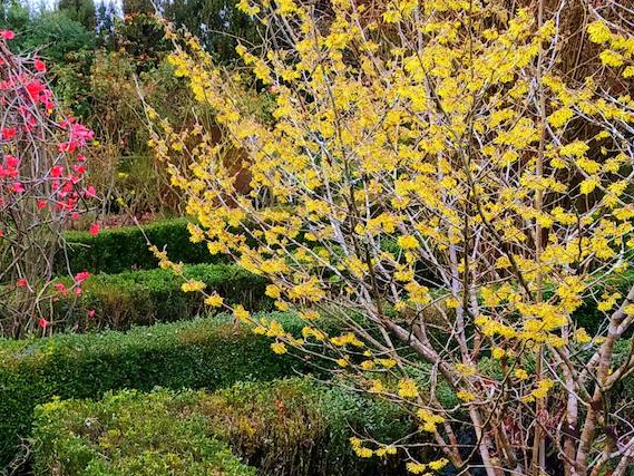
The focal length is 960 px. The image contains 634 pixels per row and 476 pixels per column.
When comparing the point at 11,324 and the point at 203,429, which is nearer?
the point at 203,429

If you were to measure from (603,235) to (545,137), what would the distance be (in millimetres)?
742

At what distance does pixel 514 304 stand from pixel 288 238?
102 centimetres

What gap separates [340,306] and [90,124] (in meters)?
9.06

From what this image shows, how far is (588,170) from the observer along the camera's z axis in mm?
3425

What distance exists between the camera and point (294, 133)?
363 centimetres

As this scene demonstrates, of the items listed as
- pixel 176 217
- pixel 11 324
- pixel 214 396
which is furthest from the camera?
pixel 176 217

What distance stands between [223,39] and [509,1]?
9683mm

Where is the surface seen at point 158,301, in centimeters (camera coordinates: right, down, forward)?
(-111, 45, 667)

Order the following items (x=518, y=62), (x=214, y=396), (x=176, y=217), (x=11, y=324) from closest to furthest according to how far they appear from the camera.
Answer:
(x=518, y=62)
(x=214, y=396)
(x=11, y=324)
(x=176, y=217)

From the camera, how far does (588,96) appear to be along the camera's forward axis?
12.3ft

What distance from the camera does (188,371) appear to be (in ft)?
16.8

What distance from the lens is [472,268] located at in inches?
139

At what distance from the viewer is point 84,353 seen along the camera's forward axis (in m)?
4.84

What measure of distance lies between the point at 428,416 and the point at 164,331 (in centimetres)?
230

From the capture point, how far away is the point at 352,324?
384cm

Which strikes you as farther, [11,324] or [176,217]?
[176,217]

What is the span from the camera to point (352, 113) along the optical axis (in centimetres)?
418

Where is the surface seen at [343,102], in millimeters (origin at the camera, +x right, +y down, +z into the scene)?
(89, -486, 3556)

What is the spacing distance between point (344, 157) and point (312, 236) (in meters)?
0.38

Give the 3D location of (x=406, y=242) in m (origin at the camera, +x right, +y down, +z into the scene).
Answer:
(0.30, 0.02, 3.35)

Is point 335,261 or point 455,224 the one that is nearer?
point 455,224

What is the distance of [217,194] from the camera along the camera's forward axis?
3903mm
